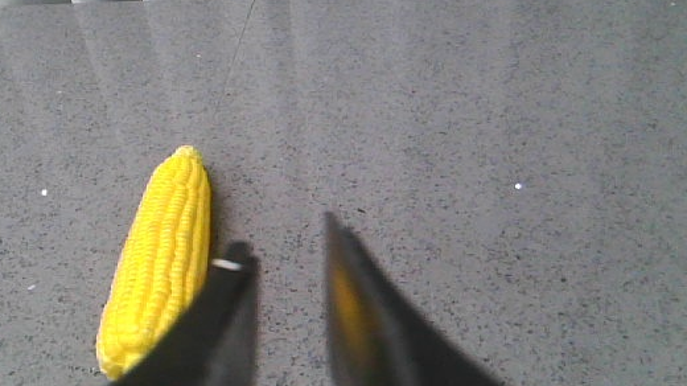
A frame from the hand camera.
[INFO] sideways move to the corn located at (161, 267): Left: 6.8 centimetres
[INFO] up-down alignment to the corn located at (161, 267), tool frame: Down: 12.8 centimetres
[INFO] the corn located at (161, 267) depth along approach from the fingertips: 19.2 centimetres
